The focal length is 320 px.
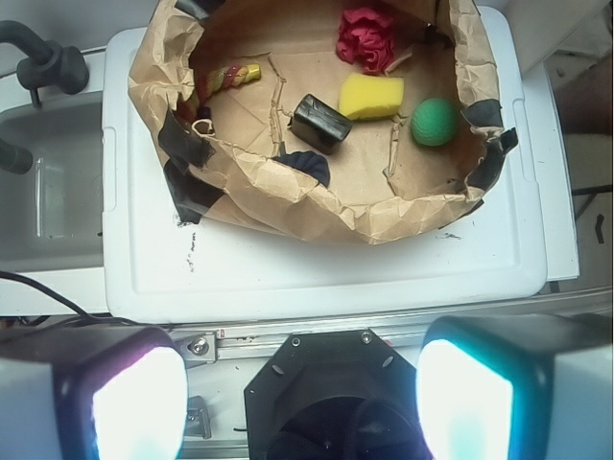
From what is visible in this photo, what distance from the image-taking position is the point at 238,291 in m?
0.293

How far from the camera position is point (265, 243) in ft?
0.970

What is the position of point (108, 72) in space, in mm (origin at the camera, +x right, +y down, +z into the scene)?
(-190, -169, 313)

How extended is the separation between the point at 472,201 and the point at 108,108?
338 millimetres

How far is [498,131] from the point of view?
0.633 ft

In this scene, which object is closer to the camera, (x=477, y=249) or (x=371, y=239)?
(x=371, y=239)

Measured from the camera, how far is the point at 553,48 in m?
0.242

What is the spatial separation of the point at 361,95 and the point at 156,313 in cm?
27.2

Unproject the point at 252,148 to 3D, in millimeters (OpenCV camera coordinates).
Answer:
(-37, -83, 303)

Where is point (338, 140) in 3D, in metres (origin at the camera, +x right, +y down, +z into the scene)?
(0.039, -0.079, 0.264)

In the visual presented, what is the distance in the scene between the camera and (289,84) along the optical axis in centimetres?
30.6

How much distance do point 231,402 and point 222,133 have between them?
259 mm

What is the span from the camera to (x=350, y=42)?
28.8 cm

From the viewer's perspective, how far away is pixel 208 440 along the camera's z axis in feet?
0.959

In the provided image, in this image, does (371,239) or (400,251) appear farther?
(400,251)

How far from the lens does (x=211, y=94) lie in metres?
0.306

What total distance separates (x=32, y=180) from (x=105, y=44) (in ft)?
0.570

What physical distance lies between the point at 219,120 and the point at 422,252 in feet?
0.760

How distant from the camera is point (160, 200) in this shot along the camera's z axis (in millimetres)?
301

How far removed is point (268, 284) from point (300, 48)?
232mm

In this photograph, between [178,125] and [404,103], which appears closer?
[178,125]
